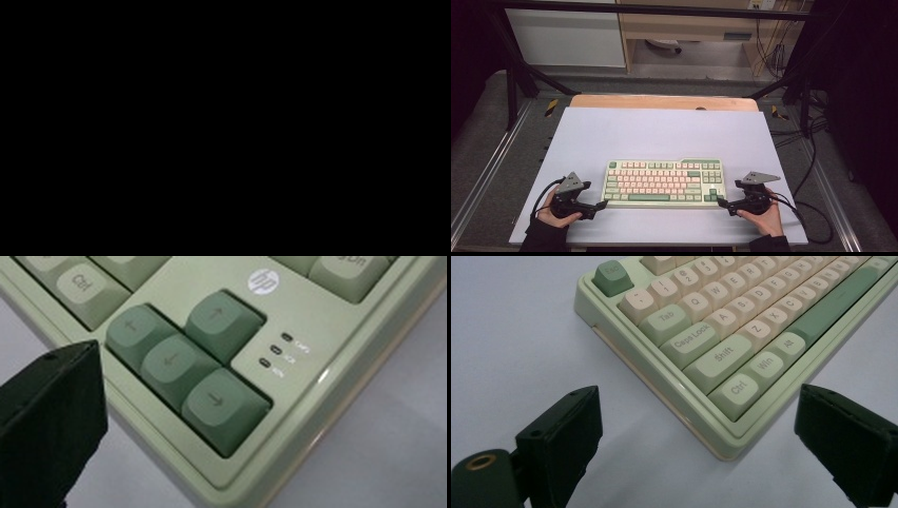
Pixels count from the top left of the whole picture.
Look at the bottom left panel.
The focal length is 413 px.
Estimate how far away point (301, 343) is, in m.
0.12
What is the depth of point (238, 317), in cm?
12.1
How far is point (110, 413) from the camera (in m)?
0.14
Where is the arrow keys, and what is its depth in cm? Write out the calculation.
Location: (182, 353)
Opposite edges: (155, 389), (196, 348)
Size in the image = sqrt((196 - 155)^2 + (389 - 348)^2) = 58 px
Real size: about 1.7 cm
Depth = focal length * real size / size in the image = 413 * 1.7 / 58 = 12.1 cm
